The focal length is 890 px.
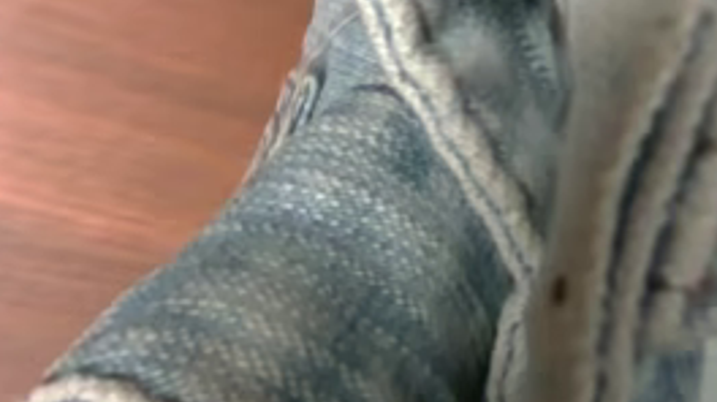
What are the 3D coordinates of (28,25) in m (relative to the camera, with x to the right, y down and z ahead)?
(-0.094, -0.050, 0.281)

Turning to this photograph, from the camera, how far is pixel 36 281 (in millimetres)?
279

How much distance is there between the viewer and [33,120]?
28.0 cm

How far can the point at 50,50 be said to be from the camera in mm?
281

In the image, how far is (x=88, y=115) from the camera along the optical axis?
0.283 metres

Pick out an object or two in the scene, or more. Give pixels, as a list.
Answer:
- waistband (571,194)

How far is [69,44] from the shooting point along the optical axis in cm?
28.2

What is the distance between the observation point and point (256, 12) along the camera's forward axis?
29.0cm

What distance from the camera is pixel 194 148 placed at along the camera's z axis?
0.286 m

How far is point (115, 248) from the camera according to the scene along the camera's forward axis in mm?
283

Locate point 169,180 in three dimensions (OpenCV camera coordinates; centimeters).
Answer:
(-5.6, -0.6, 28.5)
